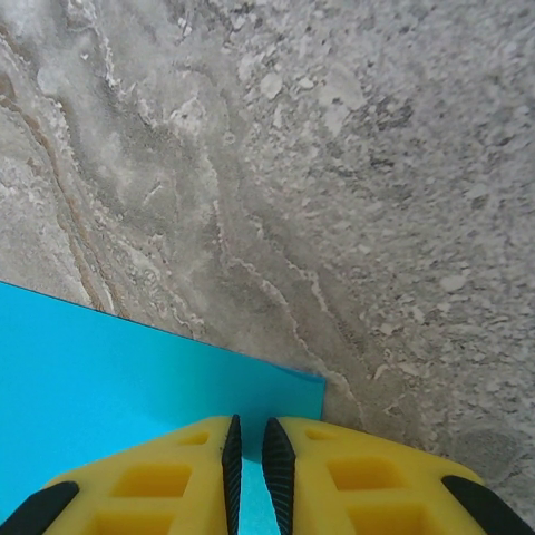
Input: Is the gripper's aim off the blue paper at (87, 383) by no more than 2 centimeters? Write 1 for yes and 0 for no.
Output: 0
Input: How far back from the lens is the blue paper? [centimetres]
Output: 10.8 centimeters.
